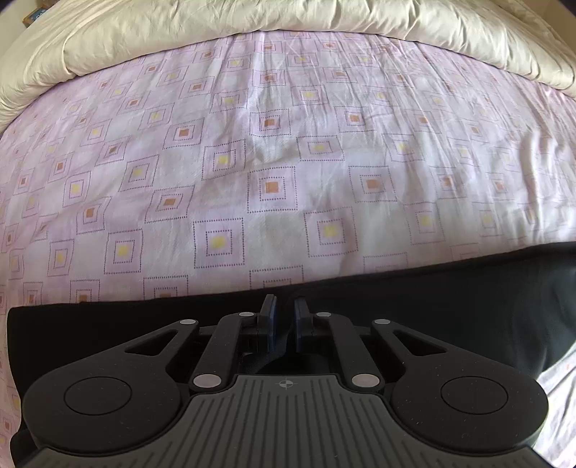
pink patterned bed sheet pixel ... (251, 162)
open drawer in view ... False.
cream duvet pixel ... (251, 21)
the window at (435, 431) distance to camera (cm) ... Window not visible.
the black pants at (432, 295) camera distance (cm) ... 17.6
